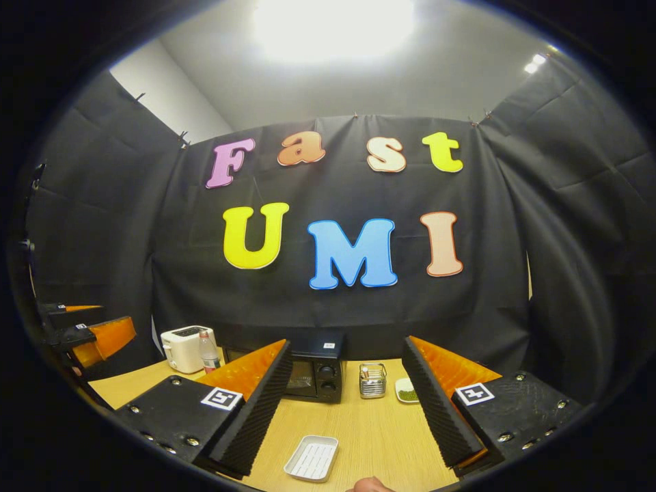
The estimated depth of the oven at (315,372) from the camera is 45.0cm.
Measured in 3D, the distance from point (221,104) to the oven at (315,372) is 255.2cm.
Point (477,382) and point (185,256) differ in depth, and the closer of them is point (477,382).
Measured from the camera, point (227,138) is 106.7cm away.
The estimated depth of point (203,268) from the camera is 91.4cm.
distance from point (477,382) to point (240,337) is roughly 97.1cm
